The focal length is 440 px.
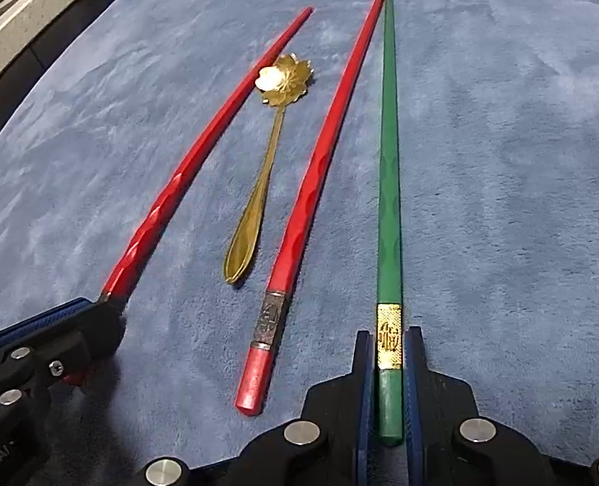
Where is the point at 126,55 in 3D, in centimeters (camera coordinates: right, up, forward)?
(-14.4, 14.4, 31.5)

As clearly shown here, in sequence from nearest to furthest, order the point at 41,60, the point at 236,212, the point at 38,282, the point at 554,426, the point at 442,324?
the point at 554,426 → the point at 442,324 → the point at 236,212 → the point at 38,282 → the point at 41,60

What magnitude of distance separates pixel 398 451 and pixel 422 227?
0.241ft

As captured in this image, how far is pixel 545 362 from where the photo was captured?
0.352ft

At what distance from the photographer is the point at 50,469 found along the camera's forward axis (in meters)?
0.144

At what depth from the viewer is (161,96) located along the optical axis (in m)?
0.253

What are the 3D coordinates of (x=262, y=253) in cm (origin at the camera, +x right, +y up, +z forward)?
(-1.4, -0.4, 16.2)

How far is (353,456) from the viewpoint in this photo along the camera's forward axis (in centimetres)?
7.2

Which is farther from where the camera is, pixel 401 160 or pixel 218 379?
pixel 401 160

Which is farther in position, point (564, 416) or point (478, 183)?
point (478, 183)

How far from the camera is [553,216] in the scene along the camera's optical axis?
0.130 metres

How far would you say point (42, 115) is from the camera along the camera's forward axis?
1.046ft

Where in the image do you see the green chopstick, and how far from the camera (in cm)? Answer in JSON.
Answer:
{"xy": [388, 153], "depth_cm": 16.5}

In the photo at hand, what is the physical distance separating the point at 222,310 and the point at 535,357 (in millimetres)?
103

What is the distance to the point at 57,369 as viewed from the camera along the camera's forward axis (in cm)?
12.9

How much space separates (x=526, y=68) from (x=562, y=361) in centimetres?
13.4

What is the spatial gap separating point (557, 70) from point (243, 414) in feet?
0.620

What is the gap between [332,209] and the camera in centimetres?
16.2
